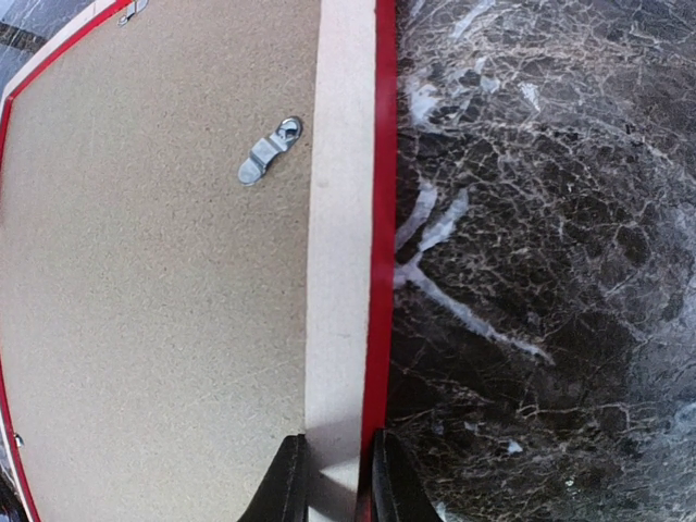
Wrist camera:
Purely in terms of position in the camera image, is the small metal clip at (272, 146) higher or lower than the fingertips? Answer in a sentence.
The small metal clip at (272, 146) is higher in the camera image.

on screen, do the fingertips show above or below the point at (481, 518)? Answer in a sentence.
In the photo, the fingertips are above the point at (481, 518).

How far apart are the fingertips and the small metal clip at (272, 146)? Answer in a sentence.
From the end effector fingertips to the small metal clip at (272, 146) it is 3.5in.

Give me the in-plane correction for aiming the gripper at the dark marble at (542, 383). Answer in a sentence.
To aim the arm at the dark marble at (542, 383), jog it 2.1in to the right and 0.9in up.

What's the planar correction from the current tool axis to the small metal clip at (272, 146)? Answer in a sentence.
In the tool frame, pointing the fingers straight at the small metal clip at (272, 146) calls for a shift of 0.8in to the left and 2.9in up.

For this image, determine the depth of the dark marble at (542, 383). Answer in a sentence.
Measured from the camera, the dark marble at (542, 383) is 3.3in away.

